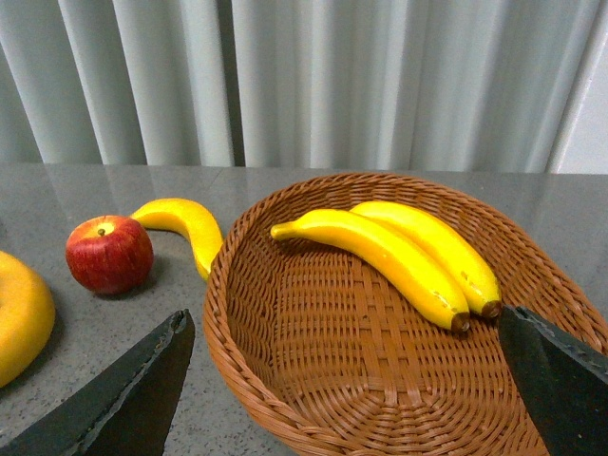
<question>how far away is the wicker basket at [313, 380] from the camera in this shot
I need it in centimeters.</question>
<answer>25.7 centimeters</answer>
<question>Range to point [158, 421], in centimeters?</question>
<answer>8.2 centimeters</answer>
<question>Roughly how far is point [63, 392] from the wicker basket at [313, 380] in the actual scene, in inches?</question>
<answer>6.9 inches</answer>
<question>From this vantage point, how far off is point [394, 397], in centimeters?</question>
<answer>24.7 centimeters</answer>
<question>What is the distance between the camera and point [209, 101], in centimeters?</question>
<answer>61.0 centimeters</answer>
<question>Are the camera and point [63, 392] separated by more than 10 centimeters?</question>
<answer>Yes</answer>
